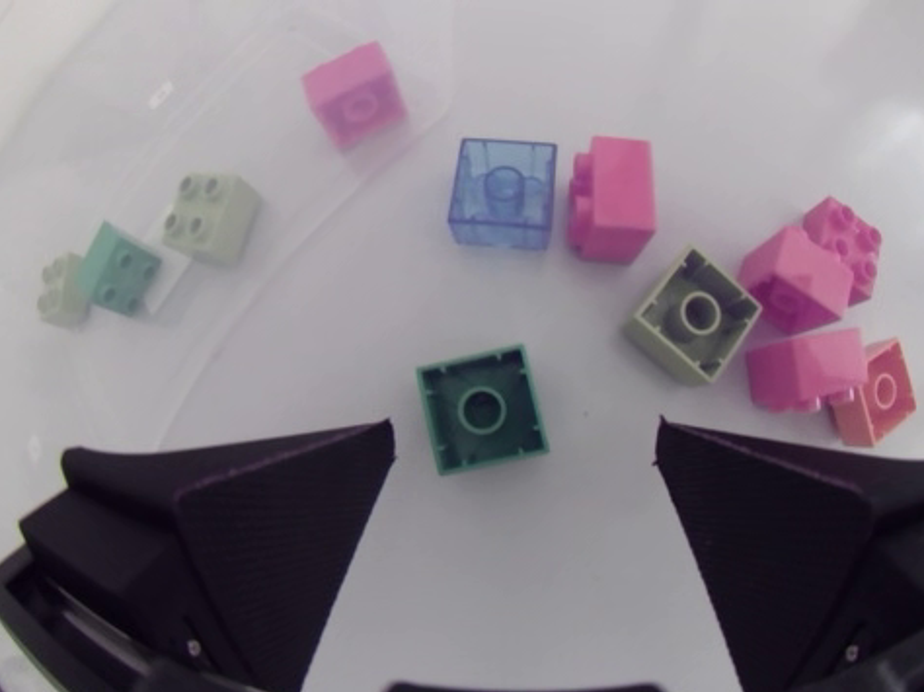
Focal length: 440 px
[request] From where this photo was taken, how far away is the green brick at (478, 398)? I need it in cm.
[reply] Looks like 12.4 cm.
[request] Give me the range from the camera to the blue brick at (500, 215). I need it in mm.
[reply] Maybe 131 mm.
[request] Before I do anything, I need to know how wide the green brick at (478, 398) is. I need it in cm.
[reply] 3.1 cm, roughly.
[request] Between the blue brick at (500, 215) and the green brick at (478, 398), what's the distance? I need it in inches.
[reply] Roughly 2.2 in in a straight line.
